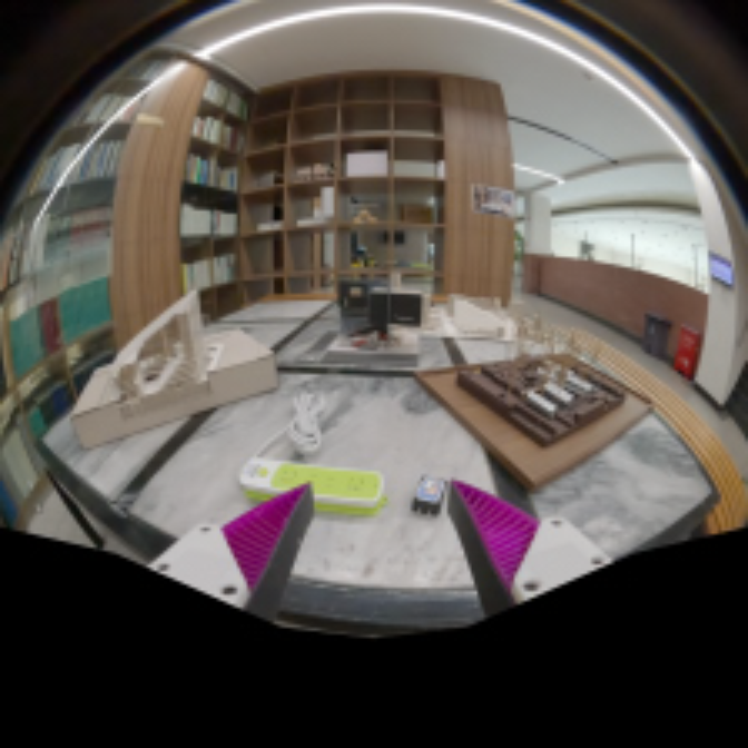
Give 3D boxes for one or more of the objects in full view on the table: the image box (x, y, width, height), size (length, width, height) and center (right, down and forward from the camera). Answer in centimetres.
green white power strip: [240, 457, 147, 57], [19.9, 5.5, 3.1], [-8.5, 15.6, 36.4] cm

